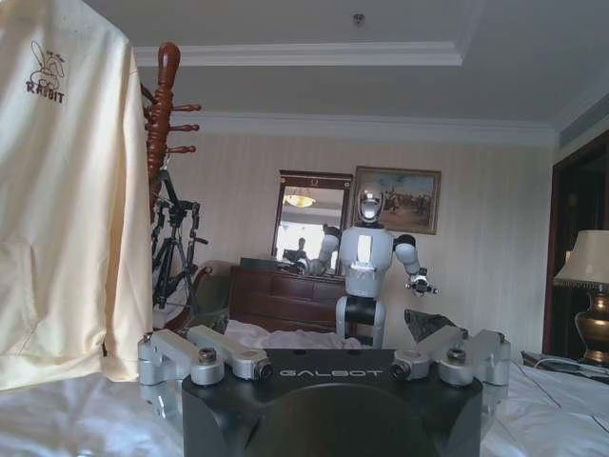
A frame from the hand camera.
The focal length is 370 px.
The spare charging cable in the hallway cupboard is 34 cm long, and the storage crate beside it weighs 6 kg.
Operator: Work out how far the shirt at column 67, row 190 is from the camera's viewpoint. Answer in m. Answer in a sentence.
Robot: That's 0.55 meters.
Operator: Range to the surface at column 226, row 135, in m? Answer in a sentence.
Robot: It's 4.04 meters away.
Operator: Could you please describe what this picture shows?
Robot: A white humanoid robot stands in a room beyond a bed with white bedding, with a cream hooded top hanging on the left, a lamp on the right, and a black and grey gripper in the foreground.
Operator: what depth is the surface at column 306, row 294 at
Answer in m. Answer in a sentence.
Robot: The surface at column 306, row 294 sits about 3.19 meters away.
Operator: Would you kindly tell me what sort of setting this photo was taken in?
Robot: It was taken in what looks like a bedroom or hotel room.
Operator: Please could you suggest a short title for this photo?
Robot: Humanoid robot in a bedroom
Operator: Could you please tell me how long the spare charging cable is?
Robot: The spare charging cable is 34 cm long.
